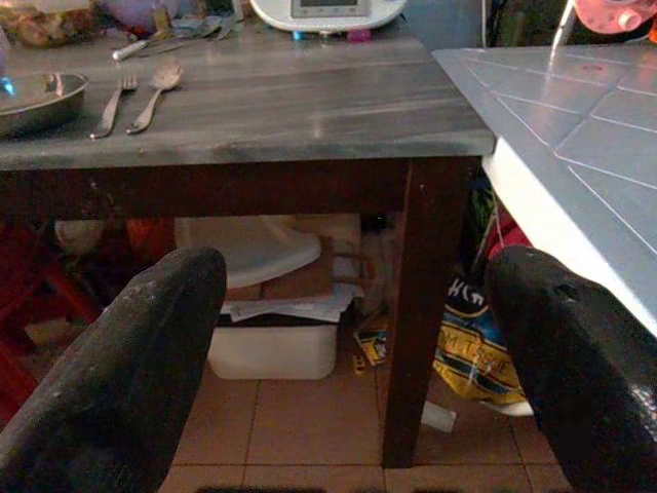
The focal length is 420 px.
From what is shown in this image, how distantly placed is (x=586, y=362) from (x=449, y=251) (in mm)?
374

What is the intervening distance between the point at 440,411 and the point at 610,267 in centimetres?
72.8

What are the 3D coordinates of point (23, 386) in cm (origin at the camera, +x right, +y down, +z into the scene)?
(-51.9, 22.8, 68.4)

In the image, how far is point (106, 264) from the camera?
1.012 meters

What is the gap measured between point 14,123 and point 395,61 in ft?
1.352

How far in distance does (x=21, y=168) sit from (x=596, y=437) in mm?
422

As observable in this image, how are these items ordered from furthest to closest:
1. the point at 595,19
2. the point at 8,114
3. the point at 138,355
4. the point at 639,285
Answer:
1. the point at 595,19
2. the point at 8,114
3. the point at 639,285
4. the point at 138,355

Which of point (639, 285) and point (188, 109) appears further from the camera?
point (188, 109)

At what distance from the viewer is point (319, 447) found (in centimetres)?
81.9

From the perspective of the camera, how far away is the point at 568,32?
574mm

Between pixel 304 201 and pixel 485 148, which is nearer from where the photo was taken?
pixel 485 148

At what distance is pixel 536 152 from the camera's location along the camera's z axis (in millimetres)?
310

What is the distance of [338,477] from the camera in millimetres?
777

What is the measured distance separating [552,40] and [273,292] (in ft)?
2.064

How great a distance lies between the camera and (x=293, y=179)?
15.07 inches

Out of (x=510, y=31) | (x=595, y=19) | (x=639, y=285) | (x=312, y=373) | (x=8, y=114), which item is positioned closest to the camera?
(x=639, y=285)

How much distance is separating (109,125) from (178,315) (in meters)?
0.367

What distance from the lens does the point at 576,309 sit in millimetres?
70

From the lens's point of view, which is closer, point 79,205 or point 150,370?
point 150,370

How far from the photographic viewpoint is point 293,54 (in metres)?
0.564

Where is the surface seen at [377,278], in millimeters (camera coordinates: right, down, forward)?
(91, 63, 883)

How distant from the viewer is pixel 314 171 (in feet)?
1.234

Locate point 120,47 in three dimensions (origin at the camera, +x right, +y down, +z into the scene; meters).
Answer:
(-0.328, -0.310, 0.627)
